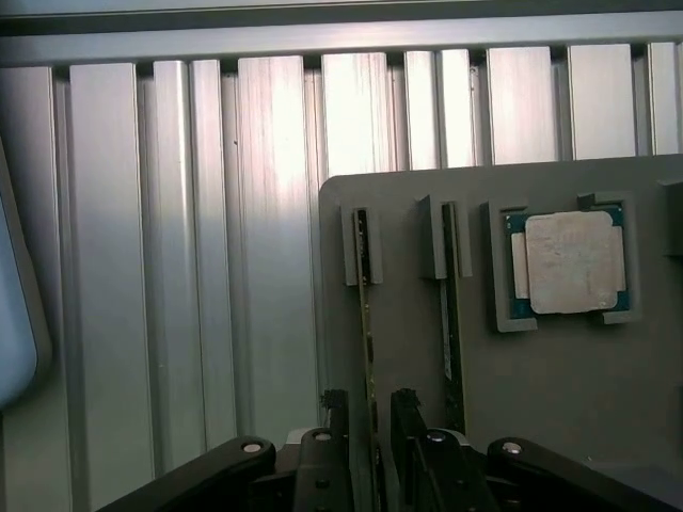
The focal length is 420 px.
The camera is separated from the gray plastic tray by nineteen centimetres.
